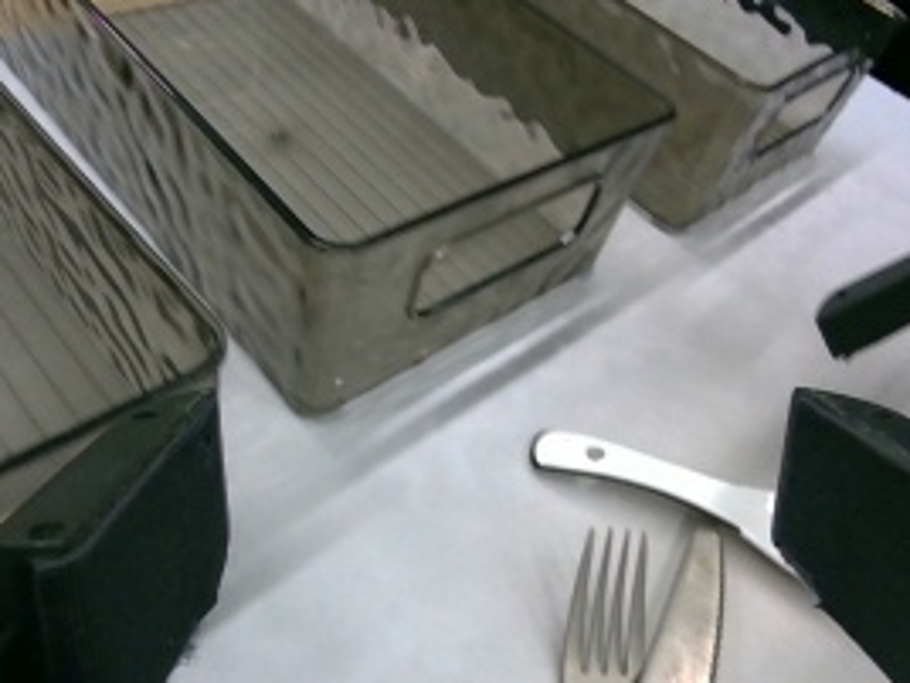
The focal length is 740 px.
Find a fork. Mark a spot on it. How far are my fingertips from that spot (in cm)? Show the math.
Where the fingertips would meet: pixel (507, 426), depth: about 11.4 cm
Fork: pixel (602, 664), depth: about 20.8 cm
Ahead = object depth - fingertip depth = 20.8 - 11.4 = 9.4 cm
Right of the fingertips: about 3.5 cm
Down from the fingertips: about 7.3 cm
Distance = sqrt(ahead^2 + right^2 + down^2) = sqrt(9.4^2 + 3.5^2 + 7.3^2) = 12.4 cm
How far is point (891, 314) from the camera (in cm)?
23.2
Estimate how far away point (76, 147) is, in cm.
28.8
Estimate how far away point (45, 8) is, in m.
0.247
